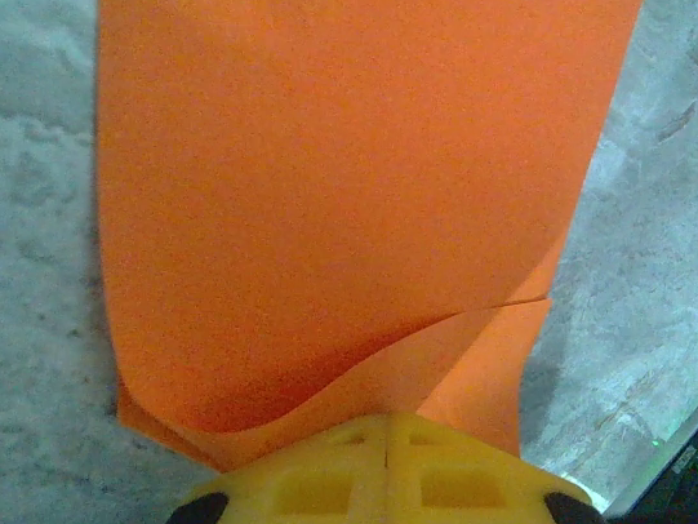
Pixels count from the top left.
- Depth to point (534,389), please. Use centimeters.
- 13.7 cm or so.
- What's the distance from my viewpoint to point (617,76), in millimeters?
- Approximately 104 mm.
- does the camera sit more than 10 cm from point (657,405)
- Yes
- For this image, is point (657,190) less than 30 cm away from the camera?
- Yes
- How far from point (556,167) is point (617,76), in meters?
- Estimated: 0.026 m.
